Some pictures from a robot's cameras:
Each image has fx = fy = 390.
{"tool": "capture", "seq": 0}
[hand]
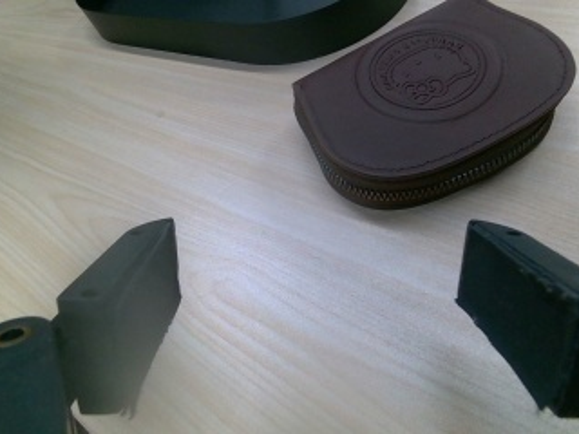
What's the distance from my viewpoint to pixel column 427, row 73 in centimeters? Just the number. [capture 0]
16.9
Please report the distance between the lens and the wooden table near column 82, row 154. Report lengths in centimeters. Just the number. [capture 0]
25.1
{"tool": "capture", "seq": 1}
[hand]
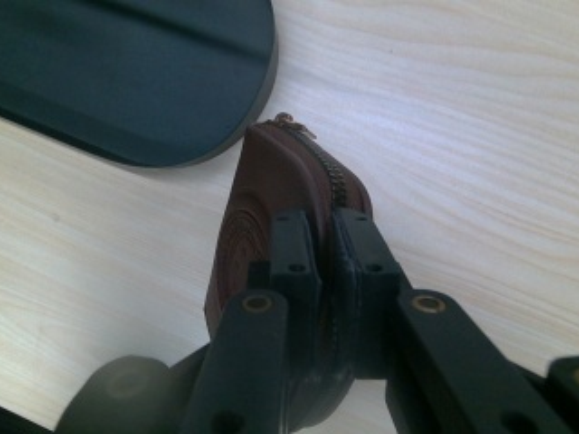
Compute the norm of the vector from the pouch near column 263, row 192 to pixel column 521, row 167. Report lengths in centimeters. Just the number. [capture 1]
17.7
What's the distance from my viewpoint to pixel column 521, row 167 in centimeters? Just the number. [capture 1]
24.8
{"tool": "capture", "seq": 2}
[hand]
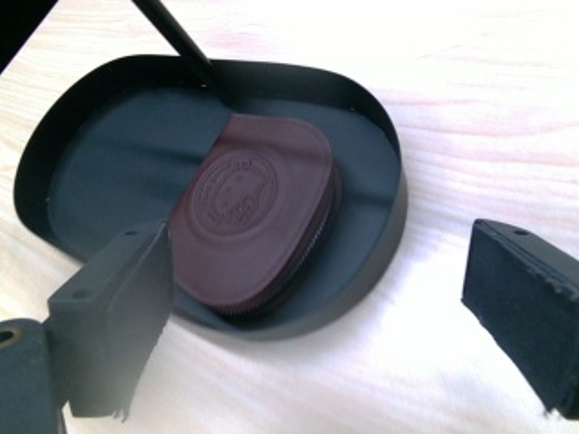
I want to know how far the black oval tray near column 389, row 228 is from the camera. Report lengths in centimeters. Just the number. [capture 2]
17.3
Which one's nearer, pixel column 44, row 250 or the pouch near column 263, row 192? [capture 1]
pouch near column 263, row 192
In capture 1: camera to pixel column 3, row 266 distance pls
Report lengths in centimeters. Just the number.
27.8
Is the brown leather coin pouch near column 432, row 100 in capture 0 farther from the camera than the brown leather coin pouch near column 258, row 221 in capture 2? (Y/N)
N
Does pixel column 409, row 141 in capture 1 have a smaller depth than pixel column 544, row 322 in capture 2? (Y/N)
N
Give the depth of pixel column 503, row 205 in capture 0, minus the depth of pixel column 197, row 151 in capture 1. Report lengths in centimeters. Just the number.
-7.5
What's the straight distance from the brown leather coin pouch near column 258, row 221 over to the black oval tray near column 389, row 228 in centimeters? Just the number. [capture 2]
6.3
